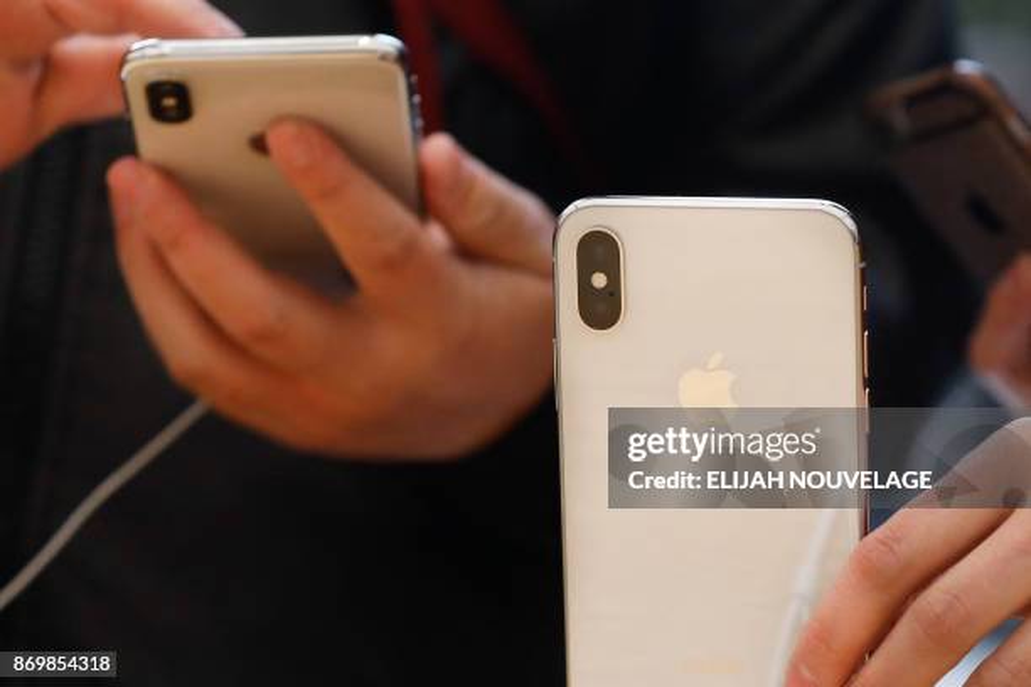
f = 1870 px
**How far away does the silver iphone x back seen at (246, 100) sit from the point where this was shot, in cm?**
46.4 cm

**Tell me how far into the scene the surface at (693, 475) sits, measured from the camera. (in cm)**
43.3 cm

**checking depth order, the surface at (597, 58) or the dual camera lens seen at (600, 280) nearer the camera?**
The dual camera lens seen at (600, 280)

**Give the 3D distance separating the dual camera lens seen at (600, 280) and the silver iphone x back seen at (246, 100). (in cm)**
10.3 cm

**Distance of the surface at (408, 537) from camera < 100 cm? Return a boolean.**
True

